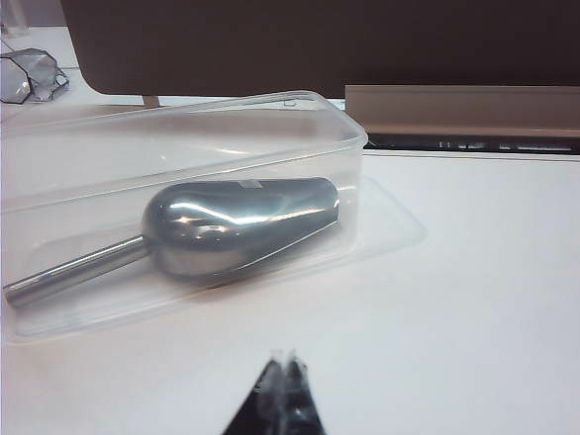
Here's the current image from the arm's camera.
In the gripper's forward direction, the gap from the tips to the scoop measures 215 millimetres.
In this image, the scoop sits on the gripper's left.
